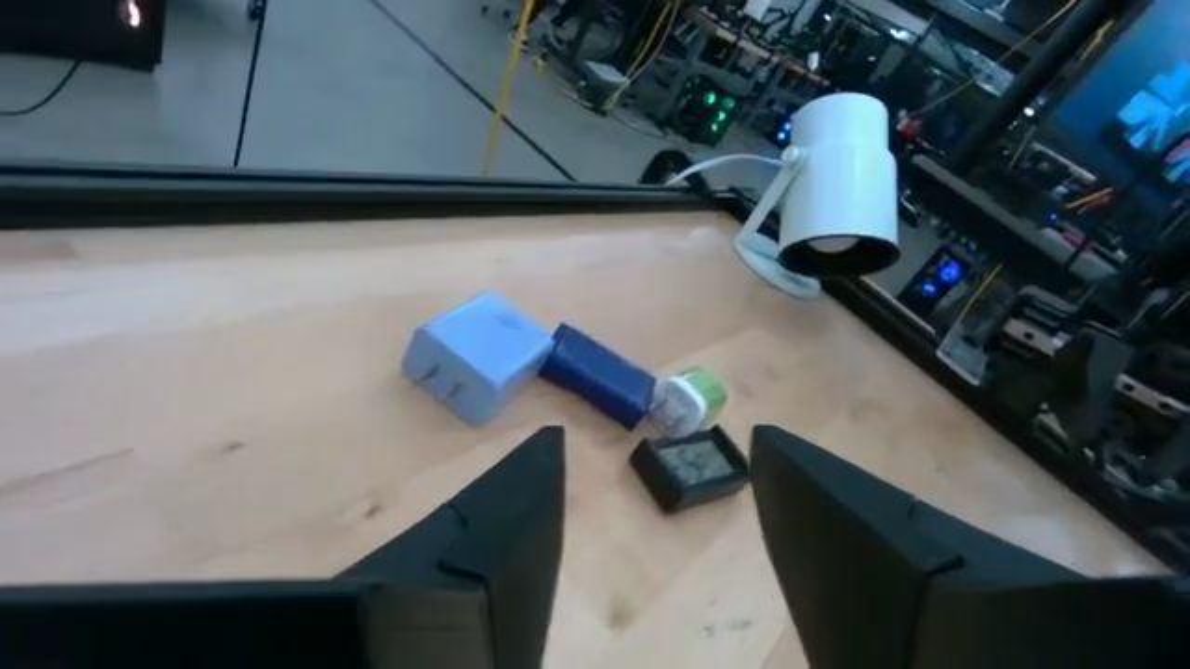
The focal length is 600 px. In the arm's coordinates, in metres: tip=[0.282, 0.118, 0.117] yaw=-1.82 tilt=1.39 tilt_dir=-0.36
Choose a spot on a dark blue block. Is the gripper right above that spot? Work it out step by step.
Dark blue block: at (584, 368)
Where the gripper would land: below the image
Gap right in the image ≈ 0.036 m
Gap up in the image ≈ 0.176 m
Image right, in the arm's axes = (cos(yaw), sin(yaw)) = (cos(-1.82), sin(-1.82)) = (-0.247, -0.969)
Image up, in the arm's axes = (-sin(yaw), cos(yaw)) = (0.969, -0.247)
Move = gap right × image right + gap up × image up = 0.036 × (-0.247, -0.969) + 0.176 × (0.969, -0.247) = (0.162, -0.078) m
Goal = tip + move = (0.282, 0.118) + (0.162, -0.078) = (0.444, 0.040) m
Distance to move = √(0.162² + (-0.078)²) = 0.180 m
Lined up (within 0.02 m)? 0.180 ≥ 0.02, so no
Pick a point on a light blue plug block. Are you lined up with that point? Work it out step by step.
Light blue plug block: at (476, 352)
Where the gripper would land: below the image
Gap right in the image ≈ -0.022 m
Gap up in the image ≈ 0.139 m
Image right, in the arm's axes = (cos(yaw), sin(yaw)) = (cos(-1.82), sin(-1.82)) = (-0.247, -0.969)
Image up, in the arm's axes = (-sin(yaw), cos(yaw)) = (0.969, -0.247)
Move = gap right × image right + gap up × image up = -0.022 × (-0.247, -0.969) + 0.139 × (0.969, -0.247) = (0.140, -0.013) m
Goal = tip + move = (0.282, 0.118) + (0.140, -0.013) = (0.422, 0.105) m
Distance to move = √(0.140² + (-0.013)²) = 0.141 m
Lined up (within 0.02 m)? 0.141 ≥ 0.02, so no
